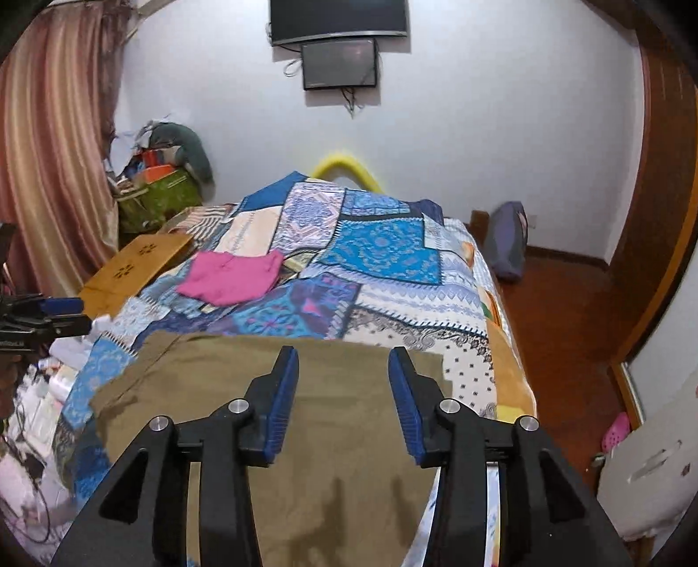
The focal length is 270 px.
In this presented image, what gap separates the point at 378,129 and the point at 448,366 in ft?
4.509

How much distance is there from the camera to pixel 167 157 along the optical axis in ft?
4.311

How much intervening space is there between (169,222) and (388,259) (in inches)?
41.61

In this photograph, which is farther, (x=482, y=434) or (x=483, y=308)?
(x=483, y=308)

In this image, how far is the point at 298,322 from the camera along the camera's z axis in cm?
37.9

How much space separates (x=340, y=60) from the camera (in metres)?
1.048

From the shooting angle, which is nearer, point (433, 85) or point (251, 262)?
point (251, 262)

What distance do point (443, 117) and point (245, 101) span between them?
114.6 centimetres

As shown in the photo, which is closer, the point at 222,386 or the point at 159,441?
the point at 159,441

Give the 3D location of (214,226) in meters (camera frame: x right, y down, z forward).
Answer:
(-0.551, -0.239, 1.007)

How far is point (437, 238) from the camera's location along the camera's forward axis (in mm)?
608

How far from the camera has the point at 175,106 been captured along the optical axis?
1288 mm

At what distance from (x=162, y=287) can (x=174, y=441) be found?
0.626 metres

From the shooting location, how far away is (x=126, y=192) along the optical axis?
1209 mm

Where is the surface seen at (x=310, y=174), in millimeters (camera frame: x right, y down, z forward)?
(-229, -660, 1535)

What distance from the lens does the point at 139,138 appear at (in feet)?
4.109

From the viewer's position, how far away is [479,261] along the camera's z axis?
0.730m

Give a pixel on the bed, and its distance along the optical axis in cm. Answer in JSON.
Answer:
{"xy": [394, 270], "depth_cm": 52.9}
